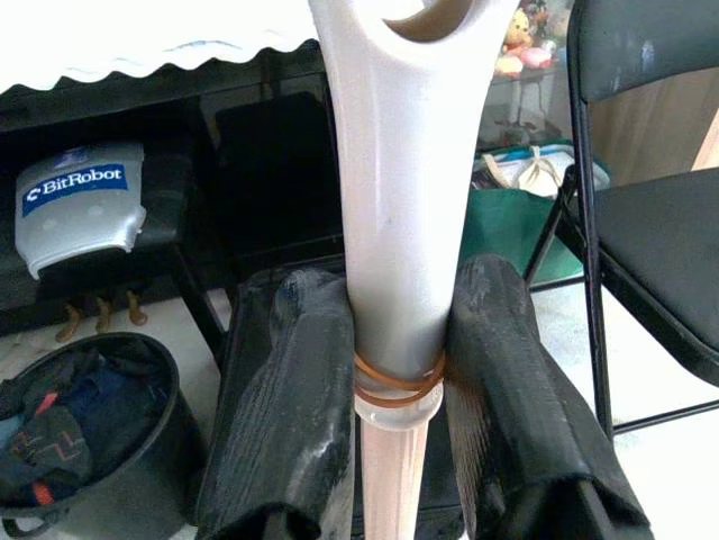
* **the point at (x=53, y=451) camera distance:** 0.609 metres
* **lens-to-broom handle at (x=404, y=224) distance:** 0.072 metres
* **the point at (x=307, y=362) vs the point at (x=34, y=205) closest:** the point at (x=307, y=362)
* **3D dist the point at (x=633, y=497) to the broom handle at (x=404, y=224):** 0.048 metres
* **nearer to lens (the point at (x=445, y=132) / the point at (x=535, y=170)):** the point at (x=445, y=132)
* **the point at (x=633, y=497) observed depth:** 0.059 metres
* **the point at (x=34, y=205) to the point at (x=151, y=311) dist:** 0.568 metres
